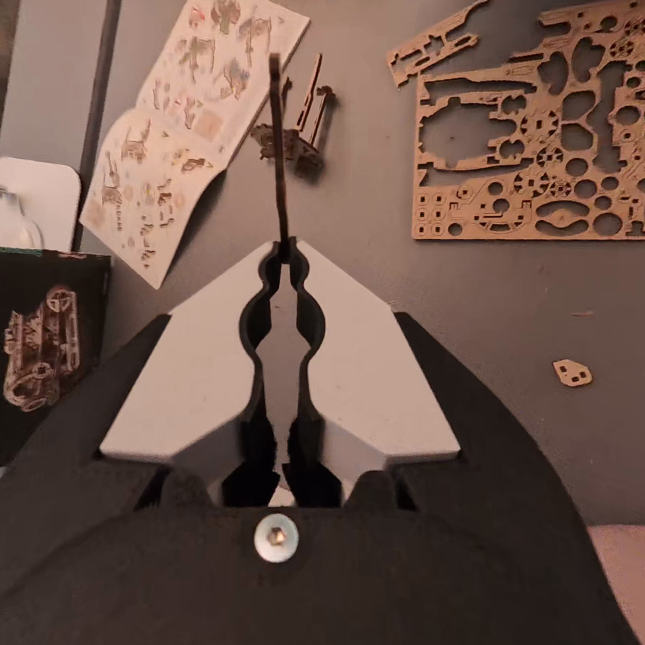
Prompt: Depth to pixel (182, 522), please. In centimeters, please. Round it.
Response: 5 cm

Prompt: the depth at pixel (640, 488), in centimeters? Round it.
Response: 29 cm

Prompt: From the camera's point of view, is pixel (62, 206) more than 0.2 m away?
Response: Yes

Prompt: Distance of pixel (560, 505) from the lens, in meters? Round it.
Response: 0.06 m

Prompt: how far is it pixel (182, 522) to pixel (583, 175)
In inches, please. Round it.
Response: 13 in

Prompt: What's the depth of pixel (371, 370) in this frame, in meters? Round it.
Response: 0.08 m

